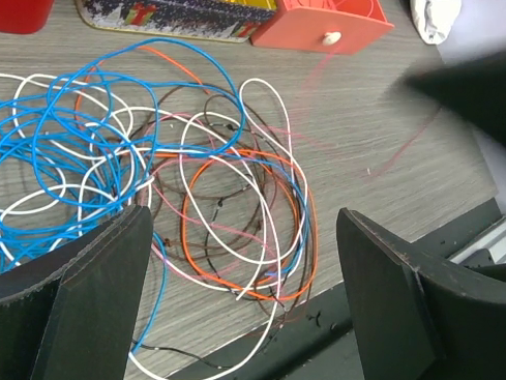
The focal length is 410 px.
Is the white knob located at <332, 37> further left than the gripper is? Answer in JSON. Answer: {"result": false}
If we only count the gripper's forward direction, how far is the white knob located at <332, 37> from the fingertips (inches)? A rough figure will do. Answer in JSON. Answer: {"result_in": 13}
